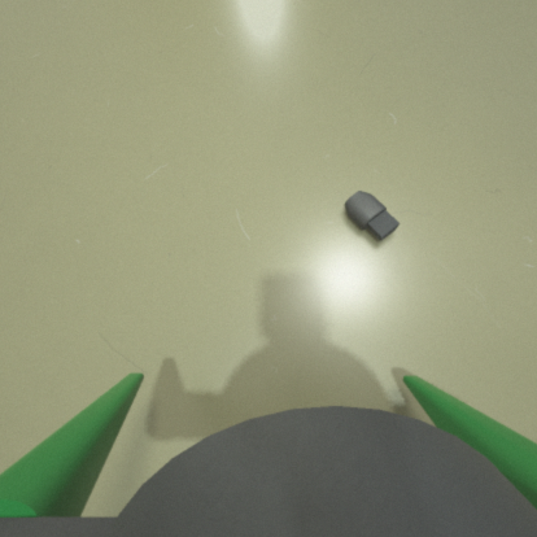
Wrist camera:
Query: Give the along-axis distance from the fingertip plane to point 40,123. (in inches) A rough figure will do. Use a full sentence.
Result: For the fingertips to be even with point 40,123, the arm must advance 6 in.
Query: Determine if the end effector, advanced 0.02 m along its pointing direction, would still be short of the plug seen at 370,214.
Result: Yes.
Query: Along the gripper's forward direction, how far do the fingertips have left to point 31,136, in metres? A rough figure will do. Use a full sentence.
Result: Along the gripper's pointing direction, point 31,136 lies ahead of the fingertips by 0.14 m.
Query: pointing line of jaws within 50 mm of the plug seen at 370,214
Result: No.
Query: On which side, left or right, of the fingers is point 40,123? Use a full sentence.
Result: In the photo, point 40,123 is found to the left of the gripper.
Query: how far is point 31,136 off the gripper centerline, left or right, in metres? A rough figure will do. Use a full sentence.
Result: Lining my fingers up with point 31,136 takes a sideways move of 0.18 m to the left.
